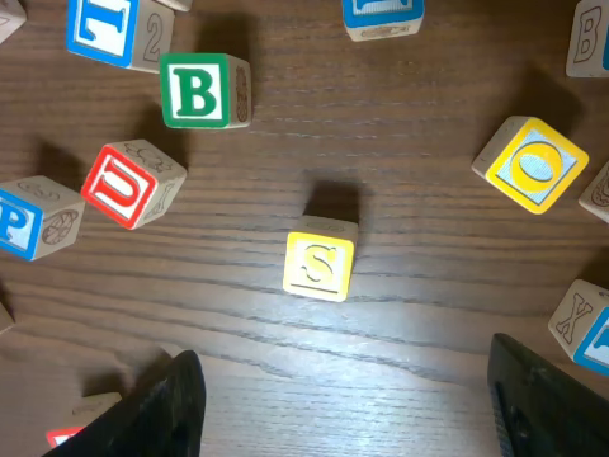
The physical width of the yellow cube at (530, 163) comes out to 3.6 centimeters.
Between the blue-edged block at (14, 216) and the yellow cube at (530, 163), the distance is 23.7 centimeters.
